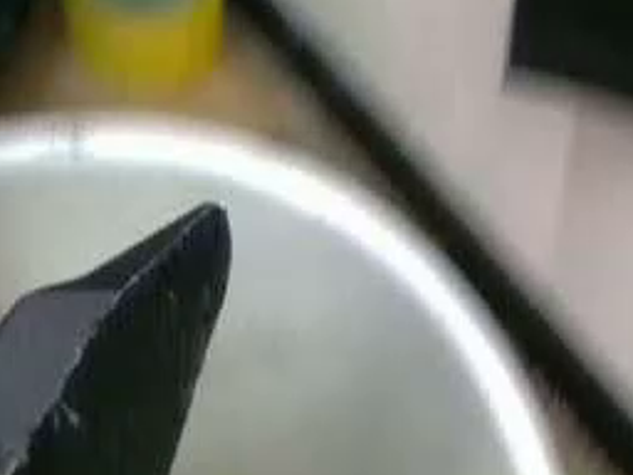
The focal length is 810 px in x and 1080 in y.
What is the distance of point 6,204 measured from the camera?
281 mm

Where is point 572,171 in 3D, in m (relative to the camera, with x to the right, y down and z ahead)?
(0.168, -0.032, 0.507)

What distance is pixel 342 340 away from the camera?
27.6 cm

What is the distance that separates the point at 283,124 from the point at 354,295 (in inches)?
16.07

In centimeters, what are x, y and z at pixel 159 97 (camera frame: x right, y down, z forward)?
(-11.8, -8.2, 65.9)

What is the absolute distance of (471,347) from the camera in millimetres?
235

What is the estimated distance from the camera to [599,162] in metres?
0.484

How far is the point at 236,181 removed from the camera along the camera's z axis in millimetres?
276

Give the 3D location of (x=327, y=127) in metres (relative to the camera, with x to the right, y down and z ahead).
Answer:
(0.011, -0.067, 0.668)

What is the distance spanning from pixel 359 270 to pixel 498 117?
1.072ft

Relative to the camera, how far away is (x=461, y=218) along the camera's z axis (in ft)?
1.986

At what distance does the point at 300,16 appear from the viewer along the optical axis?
29.32 inches

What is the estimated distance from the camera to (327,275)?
0.272 m

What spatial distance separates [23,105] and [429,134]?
29.9 centimetres

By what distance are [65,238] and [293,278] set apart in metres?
0.077

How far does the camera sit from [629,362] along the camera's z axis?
498mm
